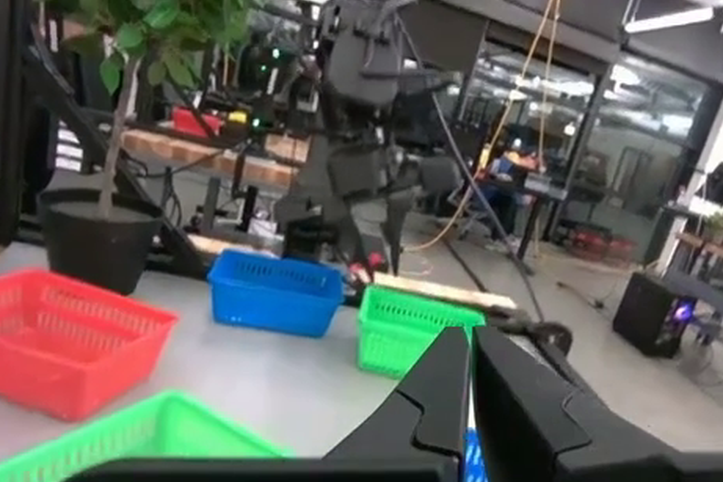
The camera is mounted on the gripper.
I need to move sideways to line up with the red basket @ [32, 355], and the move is 32 cm to the left.
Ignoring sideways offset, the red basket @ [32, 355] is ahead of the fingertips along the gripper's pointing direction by 24 cm.
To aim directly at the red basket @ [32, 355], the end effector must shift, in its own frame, down.
